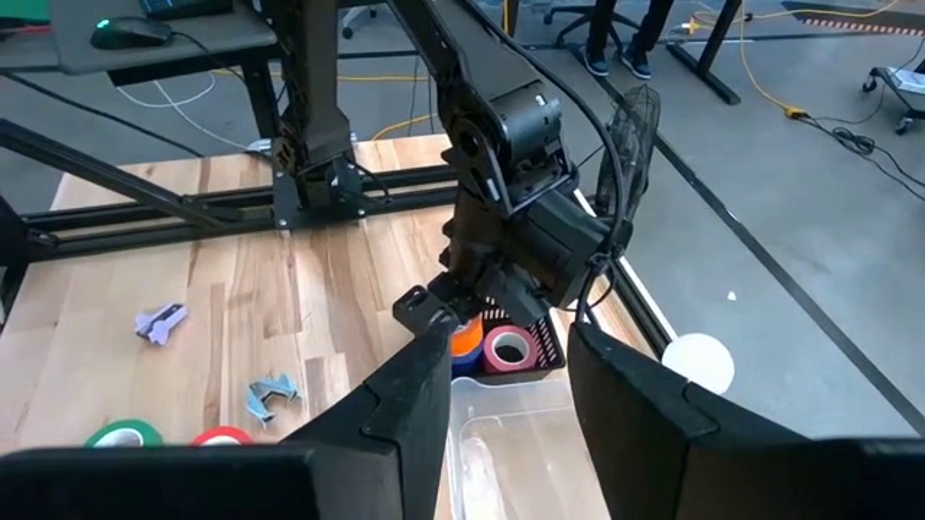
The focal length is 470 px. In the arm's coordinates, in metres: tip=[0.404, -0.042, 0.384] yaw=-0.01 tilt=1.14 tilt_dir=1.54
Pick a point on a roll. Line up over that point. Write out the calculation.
Roll: pixel (512, 351)
Where the gripper would land: below the picture
Error right in the picture ≈ 0.051 m
Error up in the picture ≈ 0.243 m
Picture right, in the arm's axes = (cos(yaw), sin(yaw)) = (cos(-0.01), sin(-0.01)) = (1.000, -0.010)
Picture up, in the arm's axes = (-sin(yaw), cos(yaw)) = (0.010, 1.000)
Move = error right × picture right + error up × picture up = 0.051 × (1.000, -0.010) + 0.243 × (0.010, 1.000) = (0.053, 0.242) m
New position = tip + move = (0.404, -0.042) + (0.053, 0.242) = (0.457, 0.200) m
Distance to move = √(0.053² + 0.242²) = 0.248 m
Lined up to begin with (within 0.02 m)? 0.248 ≥ 0.02, so no
